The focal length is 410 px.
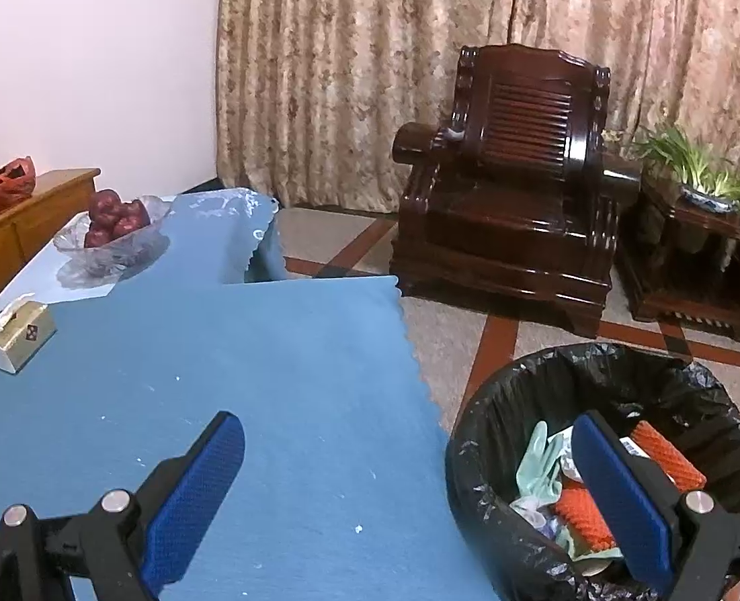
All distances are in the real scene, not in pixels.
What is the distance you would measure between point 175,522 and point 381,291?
0.546 meters

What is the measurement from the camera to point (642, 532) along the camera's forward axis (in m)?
0.061

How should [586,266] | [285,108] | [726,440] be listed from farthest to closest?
[285,108]
[586,266]
[726,440]

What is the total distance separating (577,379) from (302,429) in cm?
32.6

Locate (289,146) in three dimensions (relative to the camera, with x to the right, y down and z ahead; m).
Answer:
(-0.497, -0.920, 2.337)

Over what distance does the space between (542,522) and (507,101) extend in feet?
5.851

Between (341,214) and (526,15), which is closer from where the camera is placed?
(526,15)

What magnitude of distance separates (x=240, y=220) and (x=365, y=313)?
564 mm

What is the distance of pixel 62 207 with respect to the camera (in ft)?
3.885

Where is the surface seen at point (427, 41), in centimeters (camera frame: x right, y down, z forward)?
(26.1, -132.3, 179.4)

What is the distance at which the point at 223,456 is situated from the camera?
0.100 m

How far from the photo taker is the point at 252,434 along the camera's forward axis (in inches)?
15.59

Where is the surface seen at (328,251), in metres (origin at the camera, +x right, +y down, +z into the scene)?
(-0.196, -0.229, 1.923)

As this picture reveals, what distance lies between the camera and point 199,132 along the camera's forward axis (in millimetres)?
2313

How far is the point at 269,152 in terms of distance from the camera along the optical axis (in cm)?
241.1

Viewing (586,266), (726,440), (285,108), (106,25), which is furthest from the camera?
(285,108)

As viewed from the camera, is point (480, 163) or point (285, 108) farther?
point (285, 108)

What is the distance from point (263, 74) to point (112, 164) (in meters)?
1.030

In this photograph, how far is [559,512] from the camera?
1.256 ft

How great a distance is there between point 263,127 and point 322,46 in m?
0.631

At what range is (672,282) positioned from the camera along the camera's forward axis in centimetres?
142.5

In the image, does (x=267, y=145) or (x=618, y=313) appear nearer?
(x=618, y=313)

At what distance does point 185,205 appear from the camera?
1.017m
